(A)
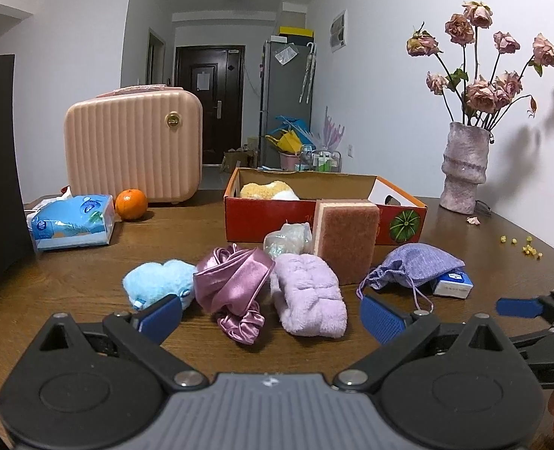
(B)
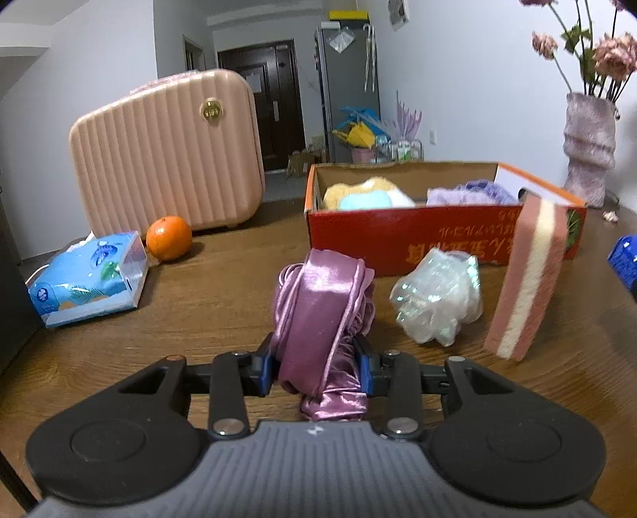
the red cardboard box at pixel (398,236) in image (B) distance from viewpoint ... 0.256 meters.
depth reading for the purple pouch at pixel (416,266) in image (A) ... 0.311 meters.
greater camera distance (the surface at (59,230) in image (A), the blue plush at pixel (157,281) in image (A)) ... The surface at (59,230) in image (A).
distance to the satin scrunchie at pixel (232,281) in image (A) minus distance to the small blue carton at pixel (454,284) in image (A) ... -0.064 meters.
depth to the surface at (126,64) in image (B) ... 1.771 meters.
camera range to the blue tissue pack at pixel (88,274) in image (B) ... 0.243 meters.
